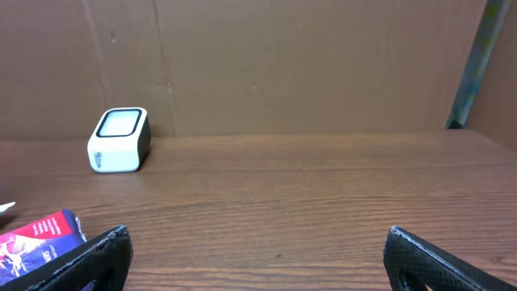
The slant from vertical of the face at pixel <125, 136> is 70°.
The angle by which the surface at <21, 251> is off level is 10°.
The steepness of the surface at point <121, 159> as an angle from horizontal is 88°.
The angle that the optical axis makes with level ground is 26°.
